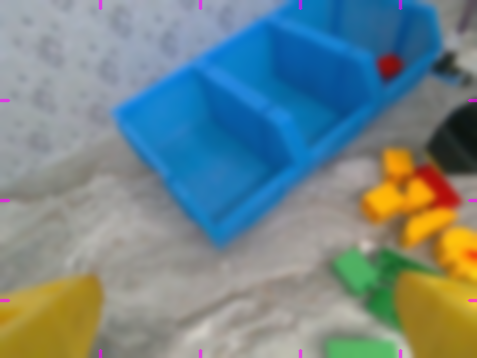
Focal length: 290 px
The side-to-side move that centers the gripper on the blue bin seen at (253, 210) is 0.9 centimeters right.
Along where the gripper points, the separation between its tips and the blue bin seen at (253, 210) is 24.2 centimeters.
